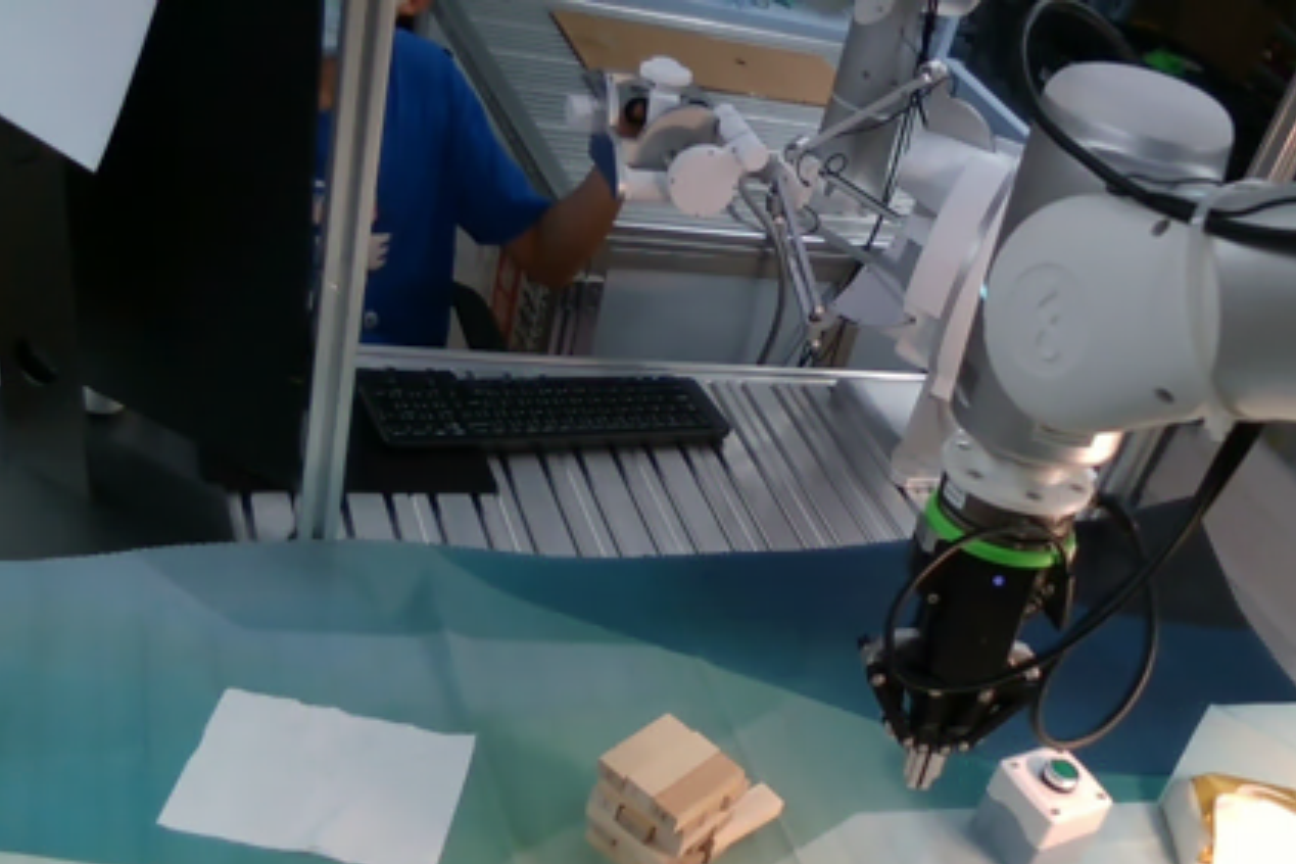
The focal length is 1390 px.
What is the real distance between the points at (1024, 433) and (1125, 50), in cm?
20.0
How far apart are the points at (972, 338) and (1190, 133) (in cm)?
16.6
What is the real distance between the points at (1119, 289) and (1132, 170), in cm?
12.7
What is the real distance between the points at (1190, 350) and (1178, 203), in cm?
6.2
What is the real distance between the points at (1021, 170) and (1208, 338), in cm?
23.8
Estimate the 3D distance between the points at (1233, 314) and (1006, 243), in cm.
11.7
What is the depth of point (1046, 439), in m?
0.749
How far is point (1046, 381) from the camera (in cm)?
57.5
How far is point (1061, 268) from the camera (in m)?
0.559
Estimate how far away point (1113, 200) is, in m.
0.560
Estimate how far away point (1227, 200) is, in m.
0.524
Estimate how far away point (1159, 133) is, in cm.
64.4
